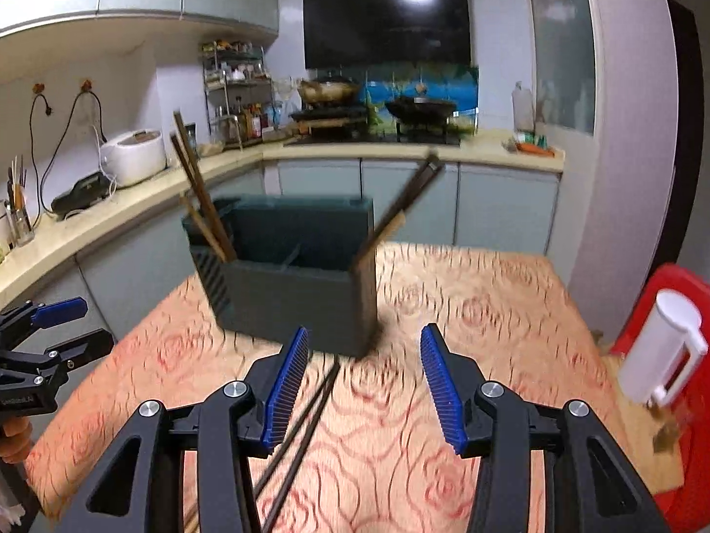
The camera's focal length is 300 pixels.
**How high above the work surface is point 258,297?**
7.4 cm

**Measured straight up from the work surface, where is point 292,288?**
9.3 cm

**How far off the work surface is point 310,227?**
14.1 cm

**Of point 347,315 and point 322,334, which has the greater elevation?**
point 347,315

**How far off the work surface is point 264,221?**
14.6 cm

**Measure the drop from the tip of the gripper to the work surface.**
16.2 cm

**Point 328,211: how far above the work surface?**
15.8 cm

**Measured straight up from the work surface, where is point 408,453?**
0.0 cm

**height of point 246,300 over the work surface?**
6.5 cm

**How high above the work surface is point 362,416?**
0.0 cm

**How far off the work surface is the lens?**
25.7 cm

